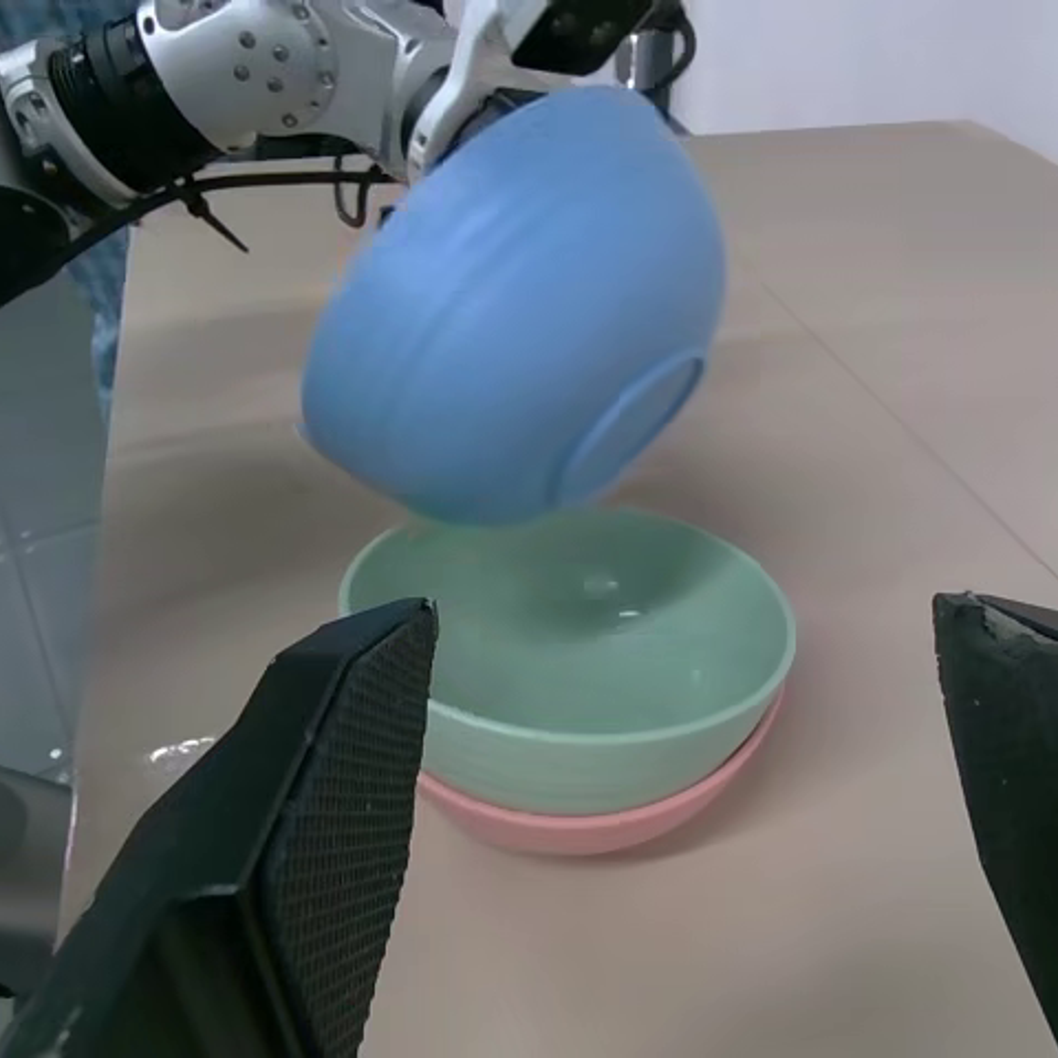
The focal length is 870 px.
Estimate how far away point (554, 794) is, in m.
0.234
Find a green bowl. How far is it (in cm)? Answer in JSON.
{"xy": [616, 649], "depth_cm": 32.9}
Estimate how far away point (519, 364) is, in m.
0.221
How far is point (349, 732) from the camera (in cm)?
7.3
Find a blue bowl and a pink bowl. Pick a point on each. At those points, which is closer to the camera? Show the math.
Blue bowl: at (519, 331), depth ≈ 21.8 cm
Pink bowl: at (523, 832), depth ≈ 24.4 cm
Compare the depths: 21.8 < 24.4
Closer to the camera: blue bowl
